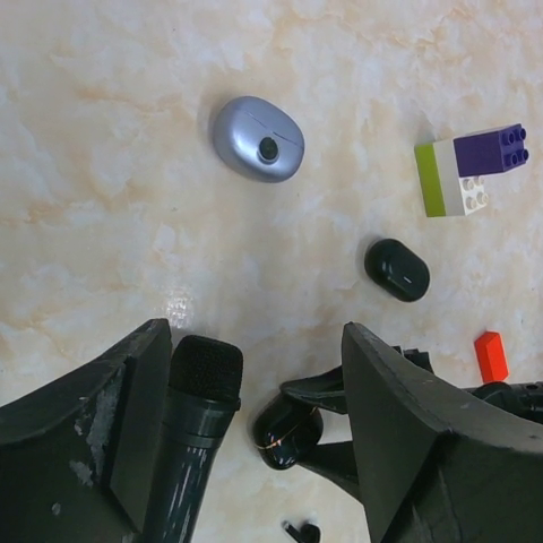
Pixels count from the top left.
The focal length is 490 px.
the grey oval pod at <258, 138> aperture needed: 6.2 centimetres
